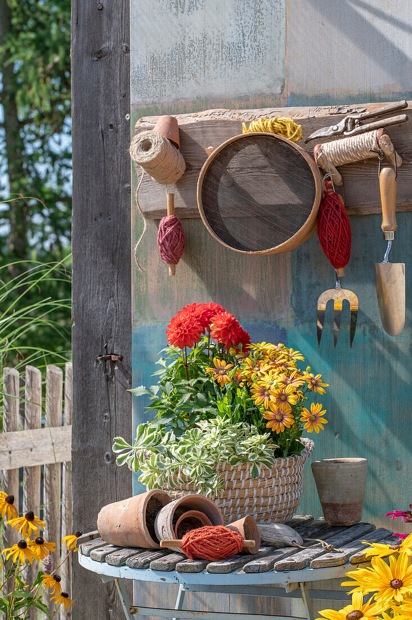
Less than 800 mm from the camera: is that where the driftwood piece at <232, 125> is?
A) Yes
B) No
B
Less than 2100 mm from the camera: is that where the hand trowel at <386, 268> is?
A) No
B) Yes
B
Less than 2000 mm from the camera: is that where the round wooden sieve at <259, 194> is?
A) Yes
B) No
A
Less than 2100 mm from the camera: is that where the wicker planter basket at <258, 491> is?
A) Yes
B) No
A
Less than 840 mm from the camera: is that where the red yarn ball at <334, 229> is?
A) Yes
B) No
B
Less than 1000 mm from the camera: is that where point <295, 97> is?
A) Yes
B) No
B
